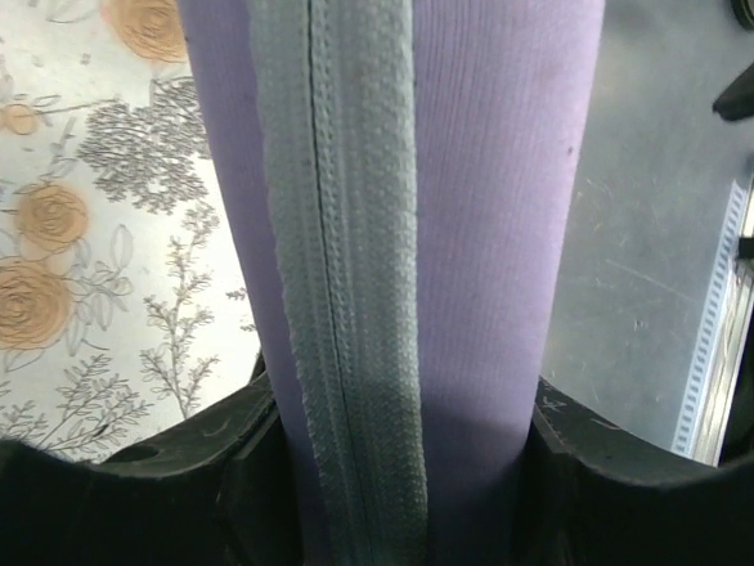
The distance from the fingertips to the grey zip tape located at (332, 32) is 10.8 cm.
